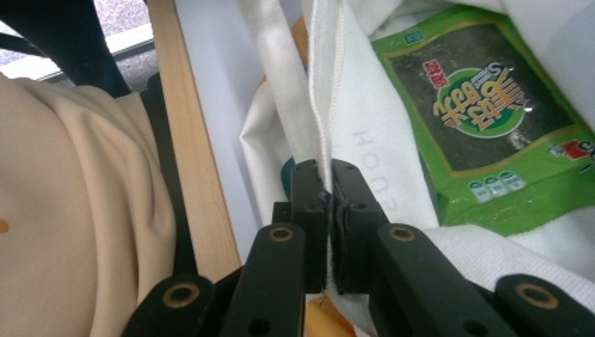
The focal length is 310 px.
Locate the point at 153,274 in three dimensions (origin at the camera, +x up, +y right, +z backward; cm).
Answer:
(-8.7, -11.6, -24.7)

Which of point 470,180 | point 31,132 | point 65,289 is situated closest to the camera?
point 470,180

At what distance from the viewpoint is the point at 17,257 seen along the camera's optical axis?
20.3cm

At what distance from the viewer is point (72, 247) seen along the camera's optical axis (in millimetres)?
227

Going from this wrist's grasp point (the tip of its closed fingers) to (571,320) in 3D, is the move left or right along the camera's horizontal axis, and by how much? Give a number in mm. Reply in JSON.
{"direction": "right", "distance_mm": 36}

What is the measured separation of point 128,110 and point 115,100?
0.155ft

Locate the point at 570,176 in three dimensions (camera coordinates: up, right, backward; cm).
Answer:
(-0.4, 14.9, -16.5)

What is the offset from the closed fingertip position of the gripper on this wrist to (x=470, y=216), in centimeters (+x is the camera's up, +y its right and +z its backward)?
(-2.0, 8.5, -5.1)

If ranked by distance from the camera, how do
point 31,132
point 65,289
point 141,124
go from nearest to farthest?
point 65,289 → point 31,132 → point 141,124

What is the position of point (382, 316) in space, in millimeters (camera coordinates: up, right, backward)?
(-35, 20, -71)

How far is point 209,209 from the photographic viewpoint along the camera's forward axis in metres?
0.22

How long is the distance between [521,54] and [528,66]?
0.034 ft

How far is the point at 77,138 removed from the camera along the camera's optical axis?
0.883 ft

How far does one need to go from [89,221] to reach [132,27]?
3.820ft

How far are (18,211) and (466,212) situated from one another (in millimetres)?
291

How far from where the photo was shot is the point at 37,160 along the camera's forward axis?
23.7 centimetres

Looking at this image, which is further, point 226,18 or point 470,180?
point 226,18

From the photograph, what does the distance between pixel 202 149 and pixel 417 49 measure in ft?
0.56

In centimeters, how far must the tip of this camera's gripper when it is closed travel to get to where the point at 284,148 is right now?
8.8

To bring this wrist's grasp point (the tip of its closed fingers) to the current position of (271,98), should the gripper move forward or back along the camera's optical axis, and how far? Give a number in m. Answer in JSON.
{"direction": "forward", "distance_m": 0.075}

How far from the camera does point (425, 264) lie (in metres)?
0.06

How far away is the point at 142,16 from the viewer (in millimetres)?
1164

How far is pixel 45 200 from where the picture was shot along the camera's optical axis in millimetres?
229

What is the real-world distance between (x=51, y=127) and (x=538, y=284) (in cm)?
33.2

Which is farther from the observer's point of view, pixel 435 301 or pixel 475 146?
pixel 475 146

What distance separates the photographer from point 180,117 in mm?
253
